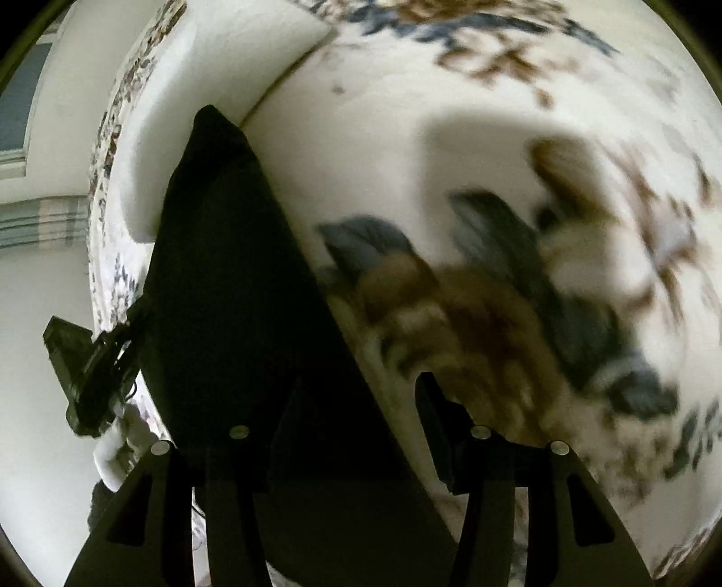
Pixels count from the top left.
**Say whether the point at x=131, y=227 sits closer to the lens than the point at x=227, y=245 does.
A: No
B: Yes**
A

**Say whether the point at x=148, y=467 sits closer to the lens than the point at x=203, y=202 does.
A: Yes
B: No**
A

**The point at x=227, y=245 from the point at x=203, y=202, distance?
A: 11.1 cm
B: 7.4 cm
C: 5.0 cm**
C

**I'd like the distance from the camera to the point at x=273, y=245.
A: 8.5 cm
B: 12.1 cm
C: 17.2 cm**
C

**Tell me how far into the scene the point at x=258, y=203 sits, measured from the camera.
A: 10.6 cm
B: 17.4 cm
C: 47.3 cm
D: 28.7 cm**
B

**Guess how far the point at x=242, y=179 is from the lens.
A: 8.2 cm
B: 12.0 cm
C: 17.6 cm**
C

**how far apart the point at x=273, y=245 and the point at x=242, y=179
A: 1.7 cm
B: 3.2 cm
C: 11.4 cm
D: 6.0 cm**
D

